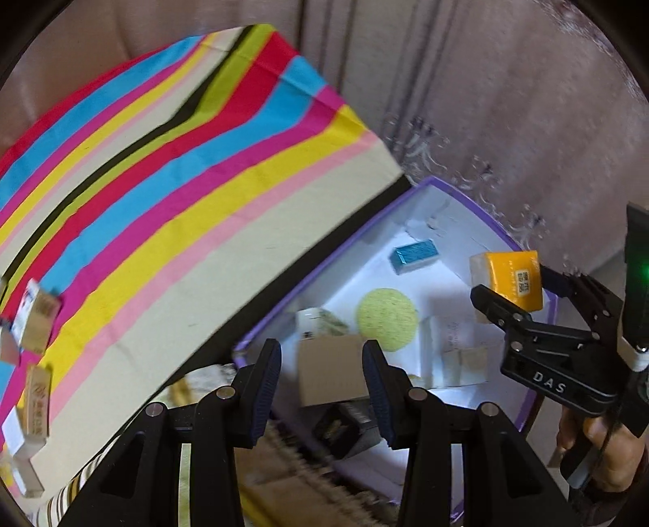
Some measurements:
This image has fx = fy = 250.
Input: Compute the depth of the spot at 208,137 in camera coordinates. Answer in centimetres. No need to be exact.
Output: 29
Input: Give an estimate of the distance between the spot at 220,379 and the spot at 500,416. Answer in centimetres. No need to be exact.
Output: 16
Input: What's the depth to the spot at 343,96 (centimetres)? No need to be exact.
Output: 58
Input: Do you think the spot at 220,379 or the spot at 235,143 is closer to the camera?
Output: spot at 220,379
